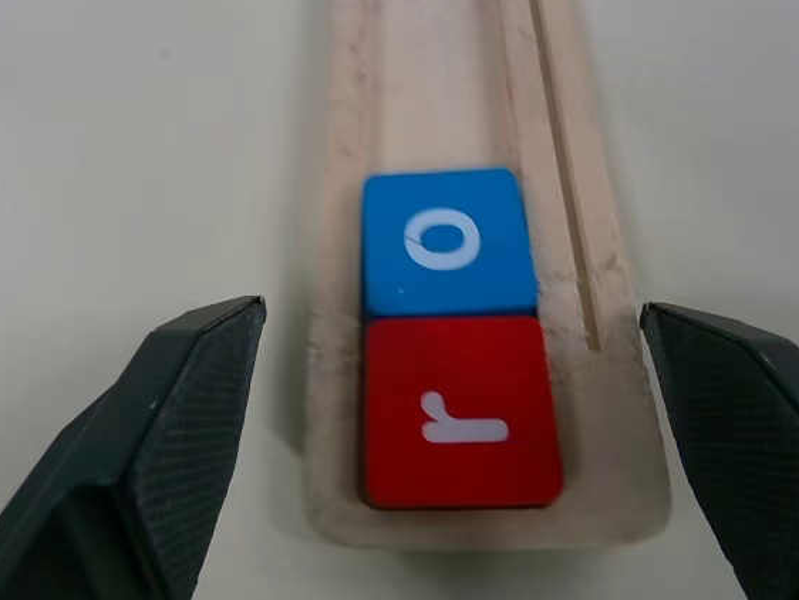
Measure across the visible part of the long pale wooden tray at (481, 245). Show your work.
True size: about 6.0 cm
Endpoints: (319, 245), (623, 245)
Size in the image = 623 - 319 = 304 px
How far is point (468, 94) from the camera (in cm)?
13.2
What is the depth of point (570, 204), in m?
0.114
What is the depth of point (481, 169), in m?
0.111
